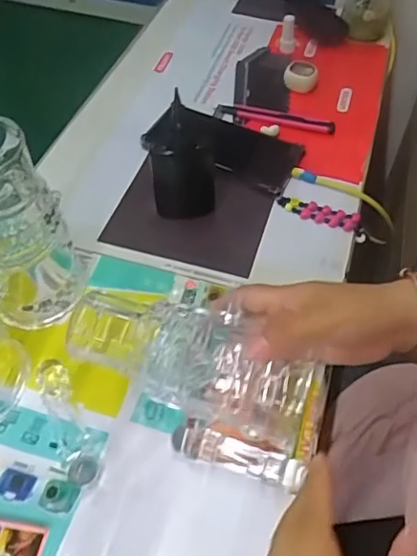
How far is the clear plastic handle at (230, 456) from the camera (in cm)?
37.3
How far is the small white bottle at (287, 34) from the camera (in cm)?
70.6
